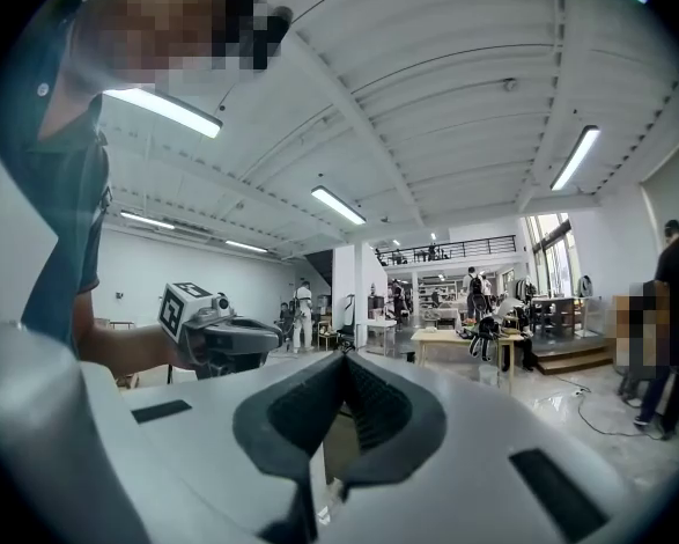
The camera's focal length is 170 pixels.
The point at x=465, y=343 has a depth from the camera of 1.7 meters.
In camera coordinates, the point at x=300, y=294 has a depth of 4.0 meters.
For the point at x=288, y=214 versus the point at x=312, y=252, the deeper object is the point at x=312, y=252.
